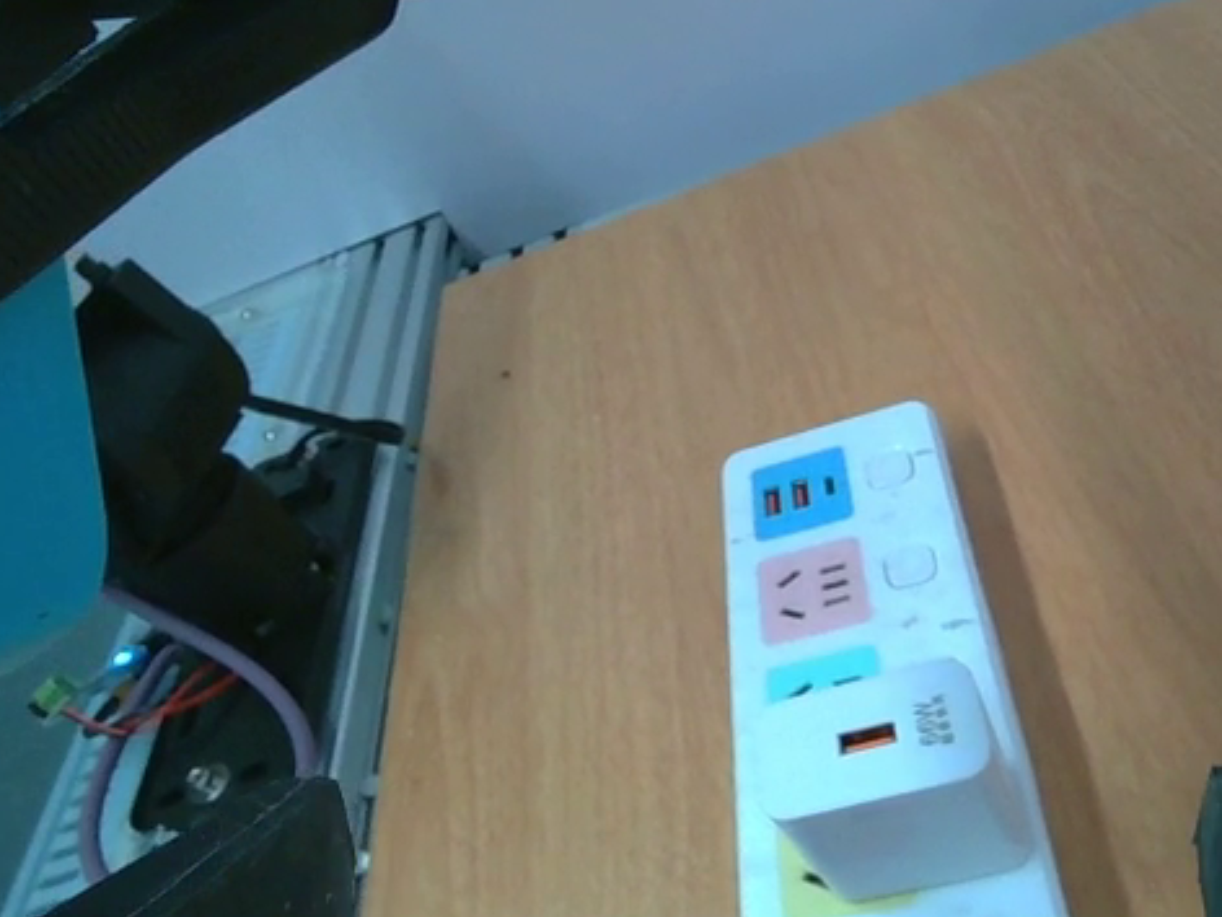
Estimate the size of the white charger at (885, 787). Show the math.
Actual span ~ 4.9 cm
Endpoints: (773, 820), (999, 755)
Apparent span = sqrt((999 - 773)**2 + (820 - 755)**2) = 235 px
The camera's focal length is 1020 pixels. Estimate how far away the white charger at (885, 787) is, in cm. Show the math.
Distance = focal length * actual span / apparent span = 1020 * 4.9 / 235 = 21.3 cm
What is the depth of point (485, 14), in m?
0.58
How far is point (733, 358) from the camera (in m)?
0.46
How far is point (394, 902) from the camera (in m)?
0.32
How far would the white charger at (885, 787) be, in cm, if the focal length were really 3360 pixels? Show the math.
Distance = focal length * actual span / apparent span = 3360 * 4.9 / 235 = 70.1 cm
